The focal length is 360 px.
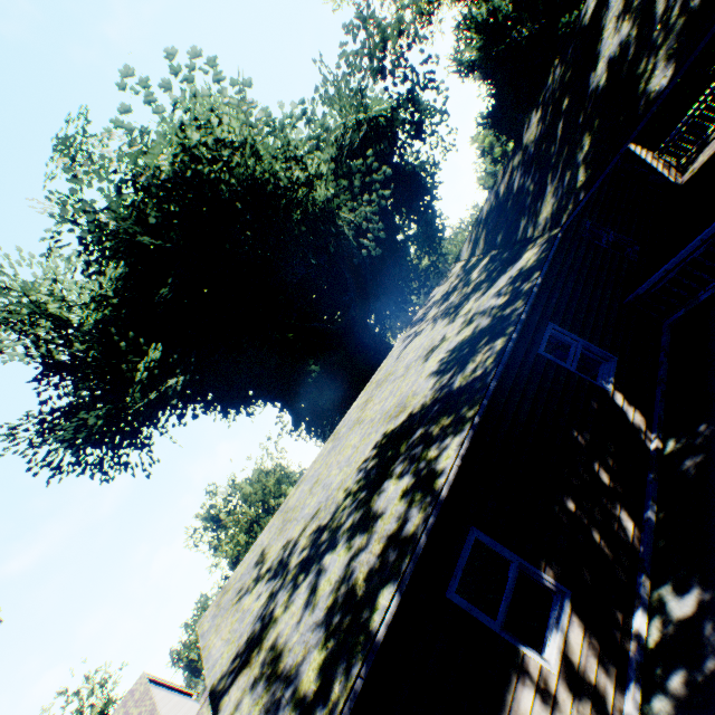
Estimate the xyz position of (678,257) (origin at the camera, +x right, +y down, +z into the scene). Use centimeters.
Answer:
(683, -213, 760)

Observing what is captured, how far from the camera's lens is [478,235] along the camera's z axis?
13.7 meters

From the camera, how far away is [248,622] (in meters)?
5.99

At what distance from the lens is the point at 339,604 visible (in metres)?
4.25

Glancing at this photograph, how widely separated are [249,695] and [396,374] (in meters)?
7.22

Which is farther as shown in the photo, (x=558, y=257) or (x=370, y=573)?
(x=558, y=257)

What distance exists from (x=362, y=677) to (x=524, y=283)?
262 inches

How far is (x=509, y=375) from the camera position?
707 centimetres

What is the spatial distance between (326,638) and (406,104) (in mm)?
20571

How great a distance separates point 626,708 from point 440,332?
7255 mm

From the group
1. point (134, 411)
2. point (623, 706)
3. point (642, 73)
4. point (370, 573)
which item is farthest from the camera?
point (134, 411)

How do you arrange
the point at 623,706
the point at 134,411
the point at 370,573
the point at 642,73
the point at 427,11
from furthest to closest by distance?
1. the point at 427,11
2. the point at 134,411
3. the point at 642,73
4. the point at 623,706
5. the point at 370,573

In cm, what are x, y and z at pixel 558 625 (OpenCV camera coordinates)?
(276, 368, 492)

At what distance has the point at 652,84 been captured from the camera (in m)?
5.91

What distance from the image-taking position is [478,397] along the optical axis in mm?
5184

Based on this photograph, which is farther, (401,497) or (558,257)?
(558,257)

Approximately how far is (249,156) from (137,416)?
1156cm

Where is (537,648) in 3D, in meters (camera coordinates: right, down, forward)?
(3.31, 5.35, 6.57)

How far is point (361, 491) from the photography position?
20.2 feet

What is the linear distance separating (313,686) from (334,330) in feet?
62.4

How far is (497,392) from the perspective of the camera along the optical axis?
6809 millimetres

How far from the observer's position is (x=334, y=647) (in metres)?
3.76

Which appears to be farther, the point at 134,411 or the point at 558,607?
the point at 134,411
